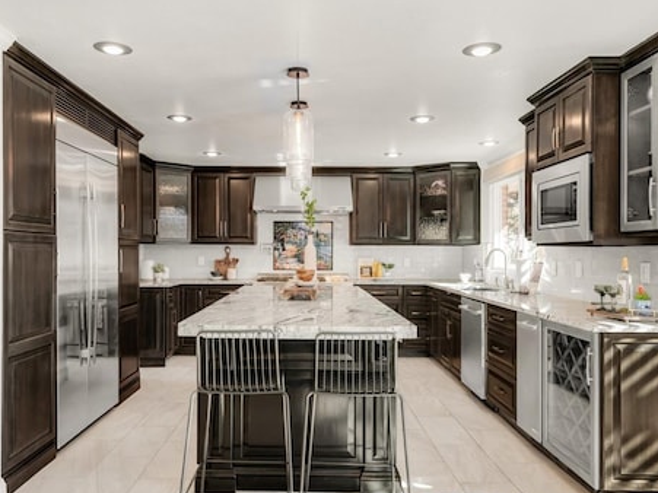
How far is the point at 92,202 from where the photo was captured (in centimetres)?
411

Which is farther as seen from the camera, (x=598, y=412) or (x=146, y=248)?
(x=146, y=248)

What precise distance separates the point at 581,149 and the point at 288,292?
2114mm

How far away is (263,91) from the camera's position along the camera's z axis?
390 centimetres

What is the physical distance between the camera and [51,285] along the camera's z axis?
3.46 meters

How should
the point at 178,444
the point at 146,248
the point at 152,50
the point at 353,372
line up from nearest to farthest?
the point at 353,372, the point at 152,50, the point at 178,444, the point at 146,248

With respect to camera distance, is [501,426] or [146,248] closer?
[501,426]

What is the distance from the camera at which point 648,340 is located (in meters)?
2.86

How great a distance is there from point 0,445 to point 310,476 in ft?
5.37

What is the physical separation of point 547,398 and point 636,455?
0.67 m

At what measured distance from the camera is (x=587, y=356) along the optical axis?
298cm

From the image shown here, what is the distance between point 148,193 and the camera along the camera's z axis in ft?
22.7

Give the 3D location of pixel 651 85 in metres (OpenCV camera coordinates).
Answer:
(1.72, -0.86, 3.09)

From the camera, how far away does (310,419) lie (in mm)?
3038

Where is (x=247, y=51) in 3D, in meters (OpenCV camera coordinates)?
(-0.46, -1.08, 3.16)

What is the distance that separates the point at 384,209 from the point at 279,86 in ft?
12.3

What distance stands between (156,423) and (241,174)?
149 inches

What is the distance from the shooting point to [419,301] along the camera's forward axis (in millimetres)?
6996

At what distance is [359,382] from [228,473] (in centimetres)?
98

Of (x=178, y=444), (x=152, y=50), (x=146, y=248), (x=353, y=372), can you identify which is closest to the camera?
(x=353, y=372)

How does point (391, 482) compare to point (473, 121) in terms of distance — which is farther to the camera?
point (473, 121)

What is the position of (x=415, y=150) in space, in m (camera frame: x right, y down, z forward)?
(0.94, -1.05, 6.27)

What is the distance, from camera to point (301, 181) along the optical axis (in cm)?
345
